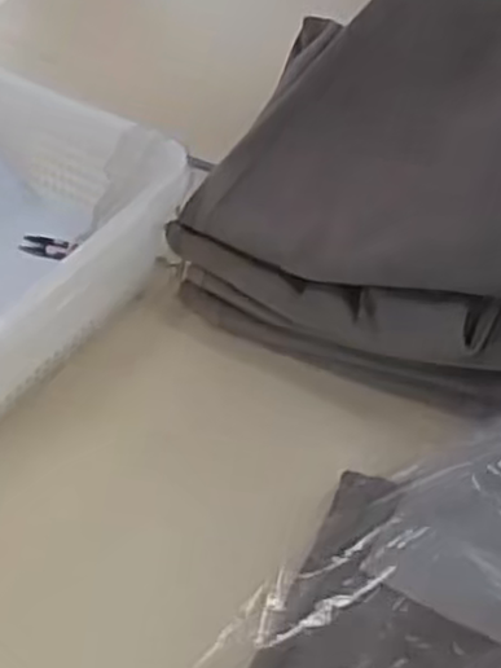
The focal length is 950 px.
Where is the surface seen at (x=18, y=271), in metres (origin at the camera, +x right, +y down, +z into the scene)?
(-0.223, -0.060, 0.903)

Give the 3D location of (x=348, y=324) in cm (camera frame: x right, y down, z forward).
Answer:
(8.0, -0.8, 77.3)

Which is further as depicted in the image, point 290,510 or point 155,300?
point 155,300

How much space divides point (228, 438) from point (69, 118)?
34.2cm

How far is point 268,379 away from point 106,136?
26.8 centimetres

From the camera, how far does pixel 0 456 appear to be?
75.3 cm

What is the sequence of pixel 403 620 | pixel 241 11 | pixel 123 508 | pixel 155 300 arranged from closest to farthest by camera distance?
pixel 403 620 < pixel 123 508 < pixel 155 300 < pixel 241 11

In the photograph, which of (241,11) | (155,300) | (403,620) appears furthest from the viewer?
(241,11)

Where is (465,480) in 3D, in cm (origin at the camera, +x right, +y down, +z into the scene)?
(16.0, 10.9, 71.0)

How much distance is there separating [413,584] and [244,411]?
0.210 meters

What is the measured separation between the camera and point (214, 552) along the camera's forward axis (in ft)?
2.462

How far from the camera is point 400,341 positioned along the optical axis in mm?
754

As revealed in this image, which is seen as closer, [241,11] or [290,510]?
[290,510]

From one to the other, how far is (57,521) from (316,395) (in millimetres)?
238

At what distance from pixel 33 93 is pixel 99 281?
0.249 metres

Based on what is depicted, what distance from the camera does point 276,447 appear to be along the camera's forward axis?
2.555 feet

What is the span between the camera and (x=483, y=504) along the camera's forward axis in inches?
27.58

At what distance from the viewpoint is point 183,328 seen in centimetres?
85.9

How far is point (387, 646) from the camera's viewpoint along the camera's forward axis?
2.148 ft

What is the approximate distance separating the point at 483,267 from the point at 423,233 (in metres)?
0.063

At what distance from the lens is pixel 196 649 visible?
0.727 m

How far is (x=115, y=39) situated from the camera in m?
1.392

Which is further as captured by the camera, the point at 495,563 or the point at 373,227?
the point at 373,227
